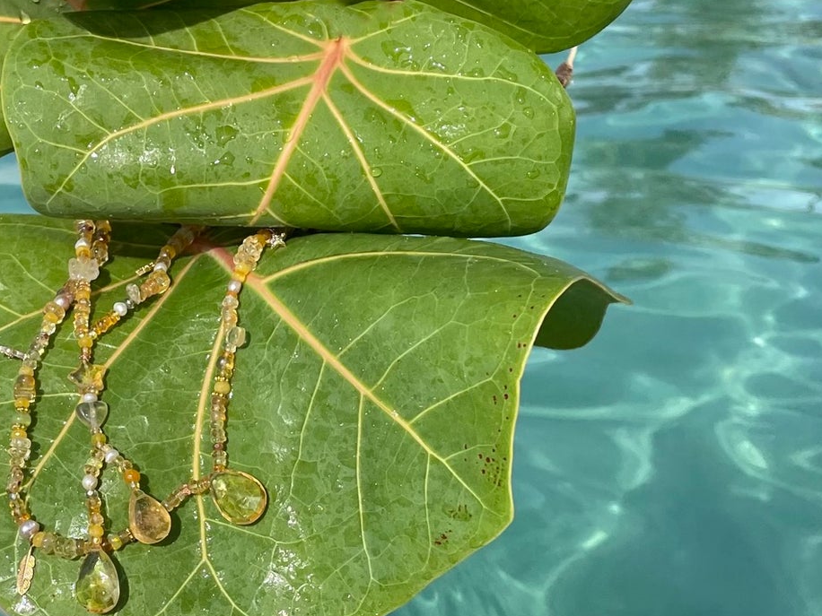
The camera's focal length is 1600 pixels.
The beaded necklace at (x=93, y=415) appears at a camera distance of 0.423 metres.
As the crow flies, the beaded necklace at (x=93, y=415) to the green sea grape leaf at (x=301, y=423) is 0.055 metres.
